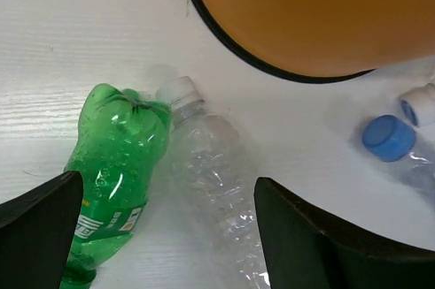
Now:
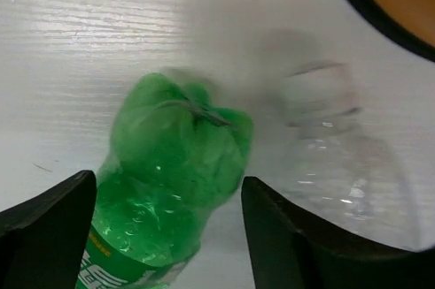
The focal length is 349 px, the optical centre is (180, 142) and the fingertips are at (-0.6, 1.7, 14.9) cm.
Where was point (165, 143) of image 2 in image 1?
[118, 125]
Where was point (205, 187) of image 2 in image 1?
[146, 148]
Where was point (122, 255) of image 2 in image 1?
[98, 203]
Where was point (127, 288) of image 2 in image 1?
[103, 232]
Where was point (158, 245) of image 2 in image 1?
[121, 192]
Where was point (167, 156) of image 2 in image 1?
[120, 133]
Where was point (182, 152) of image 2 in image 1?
[128, 127]
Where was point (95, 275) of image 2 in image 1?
[80, 222]
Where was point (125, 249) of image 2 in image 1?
[99, 199]
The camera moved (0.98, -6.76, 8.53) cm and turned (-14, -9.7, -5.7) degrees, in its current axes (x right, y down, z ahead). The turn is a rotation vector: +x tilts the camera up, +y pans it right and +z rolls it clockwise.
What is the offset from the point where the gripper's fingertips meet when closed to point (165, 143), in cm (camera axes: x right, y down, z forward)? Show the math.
In image 1: (118, 125)
Lens distortion: small
With the camera's turn undone = (118, 125) rotated by (14, 9.7, 5.7) degrees = (183, 34)
Disparity in y = 34 − 143 = -109 px
Pixels from centre = 34 − 142 = -108 px
Depth = (focal length × move down − pixels from centre × move ahead) ÷ disparity = (349 × (-6.76) − (-108) × 8.53) ÷ (-109) = (-2359.24 − (-921.24)) ÷ (-109) = -1438 ÷ (-109) = 13.2 cm
Right of the camera = (x − centre x) × depth ÷ focal length = (165 − 180) × 13.2 ÷ 349 = -0.6 cm
Down from the camera = (y − centre y) × depth ÷ focal length = (143 − 142) × 13.2 ÷ 349 = 0.0 cm
Offset = (right, down, depth) − fingertips = (-0.6, 0.0, 13.2) − (-0.6, 1.7, 14.9) = (0.0, -1.7, -1.7) cm
Would the fingertips close on that exact spot? no
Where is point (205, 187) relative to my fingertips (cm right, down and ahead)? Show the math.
In image 1: (146, 148)
Lens distortion: small
With the camera's turn undone = (146, 148) rotated by (14, 9.7, 5.7) degrees = (209, 61)
Disparity in y = 61 − 187 = -126 px
Pixels from centre = 61 − 142 = -81 px
Depth = (focal length × move down − pixels from centre × move ahead) ÷ disparity = (349 × (-6.76) − (-81) × 8.53) ÷ (-126) = (-2359.24 − (-690.93)) ÷ (-126) = -1668.31 ÷ (-126) = 13.2 cm
Right of the camera = (x − centre x) × depth ÷ focal length = (205 − 180) × 13.2 ÷ 349 = 0.9 cm
Down from the camera = (y − centre y) × depth ÷ focal length = (187 − 142) × 13.2 ÷ 349 = 1.7 cm
Offset = (right, down, depth) − fingertips = (0.9, 1.7, 13.2) − (-0.6, 1.7, 14.9) = (1.5, 0.0, -1.7) cm
Would the fingertips close on that exact spot? maybe
